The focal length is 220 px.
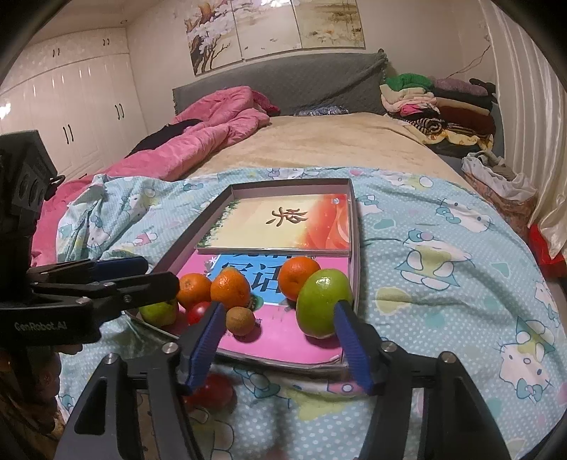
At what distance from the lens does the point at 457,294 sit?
15.5cm

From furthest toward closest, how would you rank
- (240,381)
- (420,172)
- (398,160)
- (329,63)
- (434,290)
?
(329,63), (398,160), (420,172), (434,290), (240,381)

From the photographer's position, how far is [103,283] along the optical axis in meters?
0.089

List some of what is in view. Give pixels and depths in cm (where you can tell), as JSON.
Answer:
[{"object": "grey headboard", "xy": [283, 84], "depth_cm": 153.4}, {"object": "flower painting", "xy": [276, 32]}]

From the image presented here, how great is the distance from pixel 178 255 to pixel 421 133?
4.850 feet

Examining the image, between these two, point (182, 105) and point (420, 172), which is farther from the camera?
point (182, 105)

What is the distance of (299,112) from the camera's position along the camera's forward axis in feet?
5.257

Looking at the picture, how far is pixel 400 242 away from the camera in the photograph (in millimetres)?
229

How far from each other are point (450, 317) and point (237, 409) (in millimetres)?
206

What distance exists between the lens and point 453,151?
982 millimetres

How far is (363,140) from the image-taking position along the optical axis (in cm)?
66.1

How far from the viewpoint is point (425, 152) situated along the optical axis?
54.9 centimetres

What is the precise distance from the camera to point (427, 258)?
0.638 feet

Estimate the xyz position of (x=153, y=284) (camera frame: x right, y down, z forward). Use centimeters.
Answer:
(-7.8, 2.2, 11.5)

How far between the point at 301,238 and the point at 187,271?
152mm

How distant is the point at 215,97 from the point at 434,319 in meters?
1.958

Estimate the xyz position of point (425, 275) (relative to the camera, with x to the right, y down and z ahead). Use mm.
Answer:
(145, 28, 183)

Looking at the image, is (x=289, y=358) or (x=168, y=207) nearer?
(x=289, y=358)
